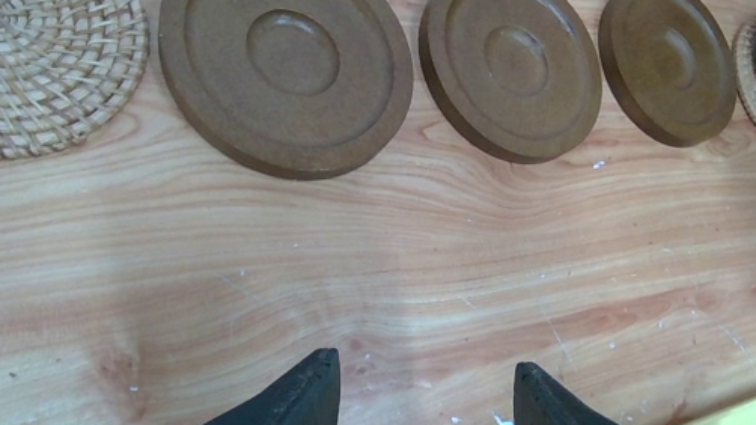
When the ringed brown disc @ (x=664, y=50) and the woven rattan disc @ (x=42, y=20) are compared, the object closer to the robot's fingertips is the woven rattan disc.
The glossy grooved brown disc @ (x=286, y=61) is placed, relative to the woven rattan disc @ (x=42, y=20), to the right in this shot.
